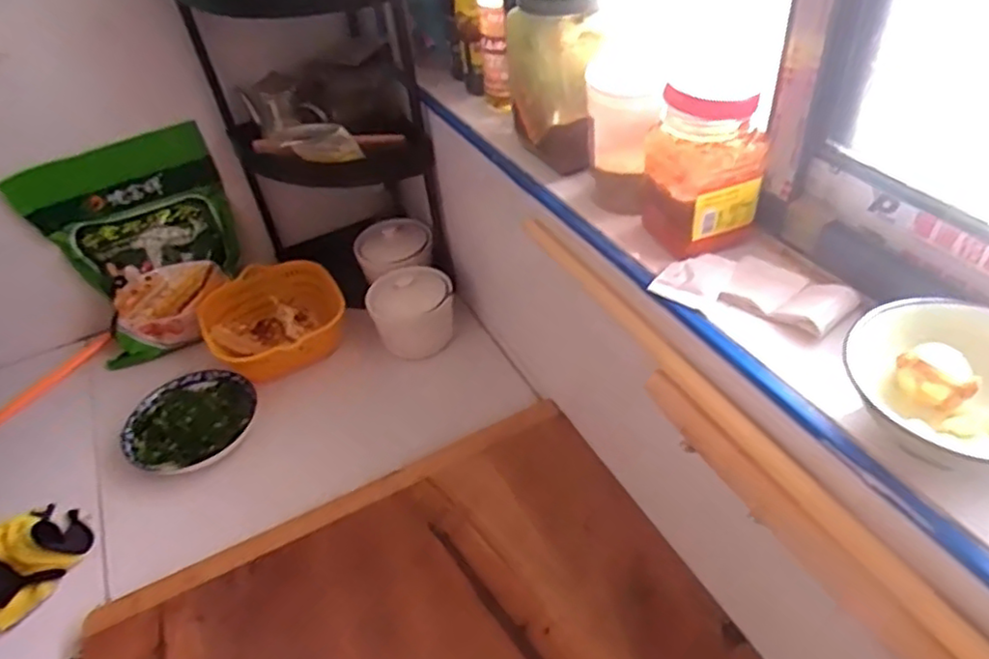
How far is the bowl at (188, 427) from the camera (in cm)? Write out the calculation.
Endpoints: (123, 454), (255, 388)
Actual size ≈ 20.5 cm
Size in pixels = sqrt((255 - 123)^2 + (454 - 388)^2) = 148 px
Focal length ≈ 660 px
Distance from the camera = focal length * actual size / size in pixels = 660 * 20.5 / 148 = 91.4 cm
